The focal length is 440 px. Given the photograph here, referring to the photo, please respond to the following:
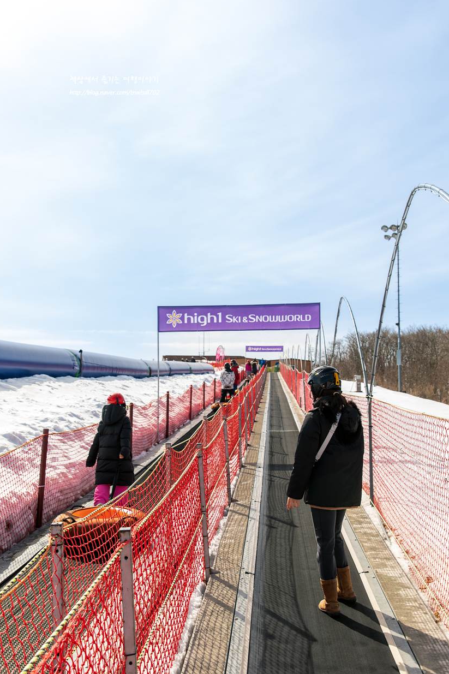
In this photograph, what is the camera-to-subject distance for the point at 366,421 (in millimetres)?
8229

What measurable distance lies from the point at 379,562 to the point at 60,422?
9198 millimetres

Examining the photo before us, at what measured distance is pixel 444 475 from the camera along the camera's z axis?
548 cm

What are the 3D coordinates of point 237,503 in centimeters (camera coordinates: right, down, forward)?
(19, 250, 651)

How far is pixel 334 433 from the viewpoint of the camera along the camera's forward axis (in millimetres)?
3463

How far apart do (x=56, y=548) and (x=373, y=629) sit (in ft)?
8.49

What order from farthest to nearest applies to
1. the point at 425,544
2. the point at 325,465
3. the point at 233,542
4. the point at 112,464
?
the point at 112,464
the point at 233,542
the point at 425,544
the point at 325,465

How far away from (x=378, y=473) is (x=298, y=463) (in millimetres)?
3520

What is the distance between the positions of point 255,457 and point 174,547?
6236mm

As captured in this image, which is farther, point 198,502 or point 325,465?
point 198,502

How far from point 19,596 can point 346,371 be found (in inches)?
2954

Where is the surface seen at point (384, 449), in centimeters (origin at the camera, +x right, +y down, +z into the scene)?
(223, 159, 607)

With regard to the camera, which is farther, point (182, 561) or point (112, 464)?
point (112, 464)

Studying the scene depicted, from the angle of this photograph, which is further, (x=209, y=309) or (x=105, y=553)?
(x=209, y=309)

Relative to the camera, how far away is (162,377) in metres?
38.7

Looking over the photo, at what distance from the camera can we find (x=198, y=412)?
804 inches

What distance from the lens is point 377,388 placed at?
3816 centimetres

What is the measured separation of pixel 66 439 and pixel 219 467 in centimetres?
312

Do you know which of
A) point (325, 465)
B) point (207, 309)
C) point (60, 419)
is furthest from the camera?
point (207, 309)

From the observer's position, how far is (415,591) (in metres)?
3.77

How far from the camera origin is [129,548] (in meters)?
2.01

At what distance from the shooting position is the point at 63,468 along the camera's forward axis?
7.52m

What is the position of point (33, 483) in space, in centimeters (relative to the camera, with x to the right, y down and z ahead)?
(-287, 222, 662)
